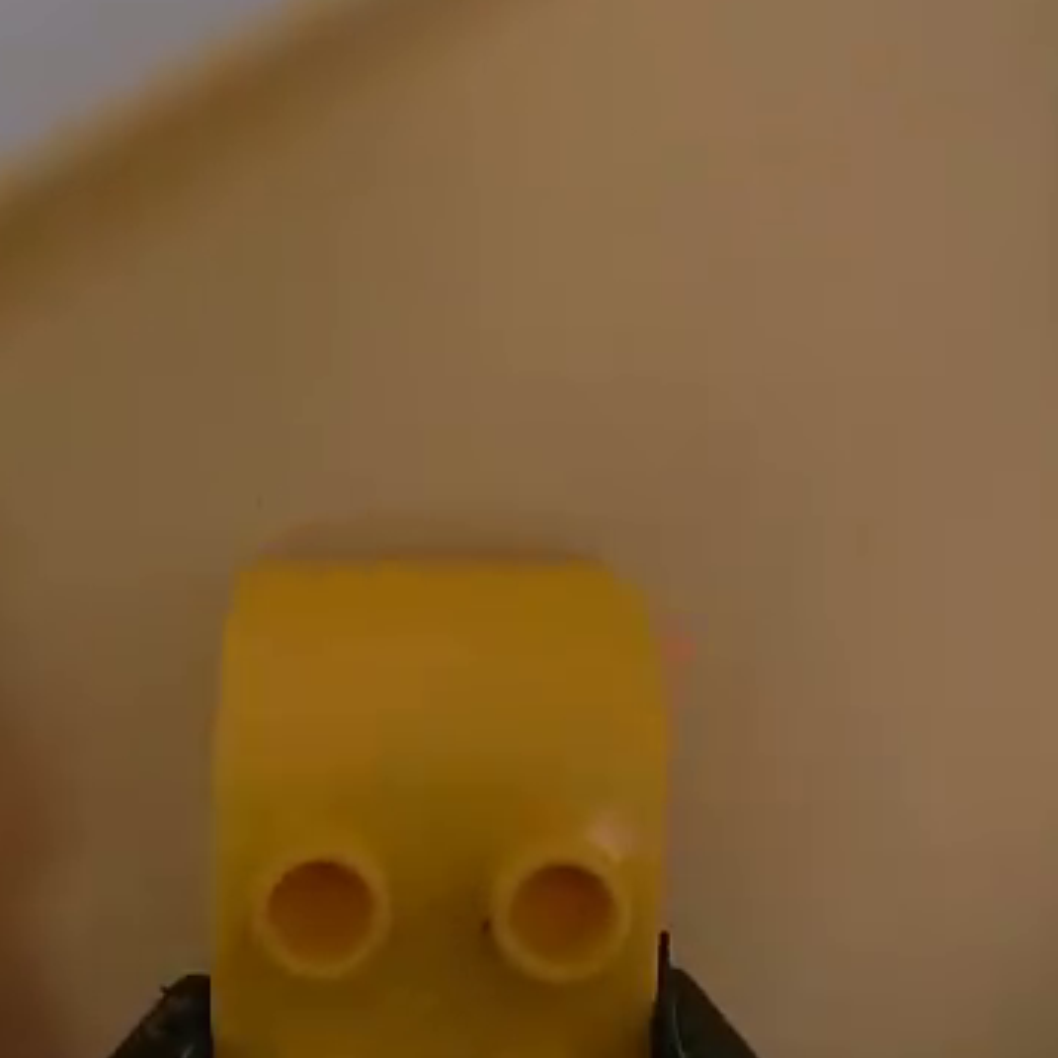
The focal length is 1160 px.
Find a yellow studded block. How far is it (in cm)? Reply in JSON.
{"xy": [440, 730], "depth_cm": 8.1}
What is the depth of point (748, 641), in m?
0.106
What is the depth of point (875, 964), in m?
0.108
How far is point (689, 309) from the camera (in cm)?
10.4
